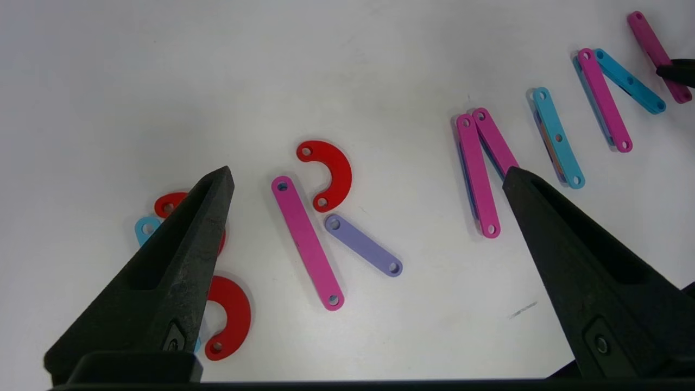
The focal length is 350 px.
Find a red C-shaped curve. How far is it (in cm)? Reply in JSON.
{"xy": [315, 151], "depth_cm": 33.4}
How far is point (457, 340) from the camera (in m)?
0.345
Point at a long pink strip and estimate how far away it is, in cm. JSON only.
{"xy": [585, 56], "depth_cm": 40.7}
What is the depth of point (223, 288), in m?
0.303
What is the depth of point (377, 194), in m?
0.345
